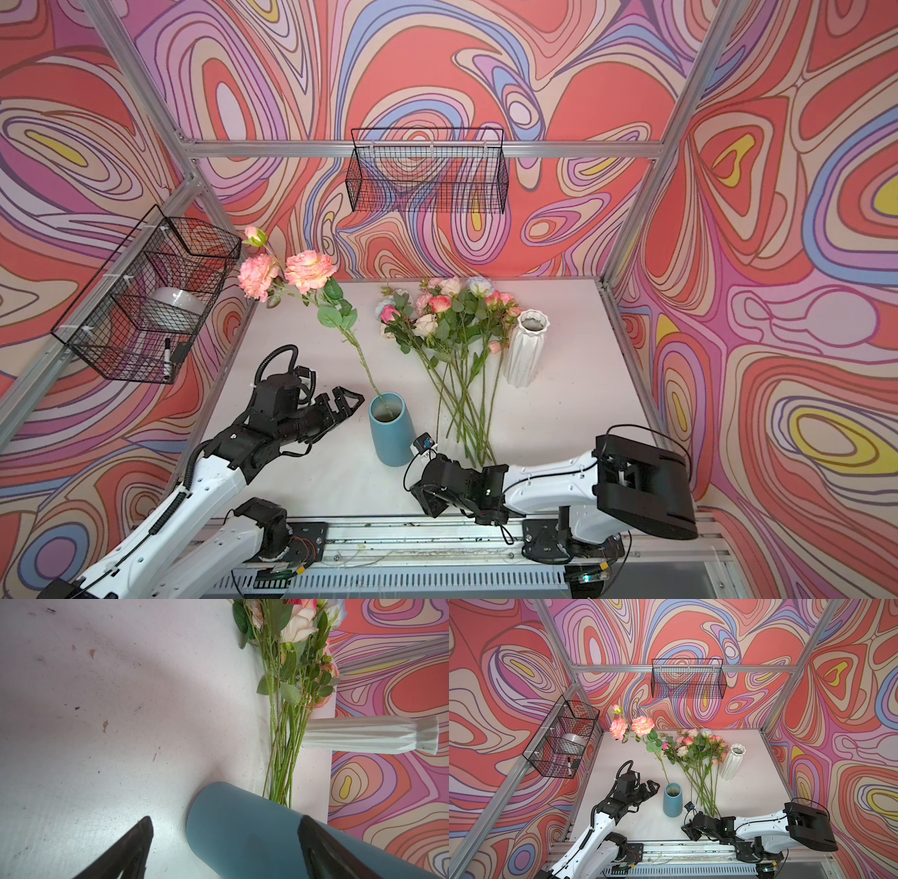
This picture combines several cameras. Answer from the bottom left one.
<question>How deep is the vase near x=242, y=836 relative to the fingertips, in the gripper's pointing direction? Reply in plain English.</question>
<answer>The gripper's remaining advance to be level with the vase near x=242, y=836 is 0.031 metres.</answer>
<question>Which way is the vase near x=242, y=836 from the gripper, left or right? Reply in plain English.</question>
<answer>In the photo, the vase near x=242, y=836 is found to the right of the gripper.</answer>
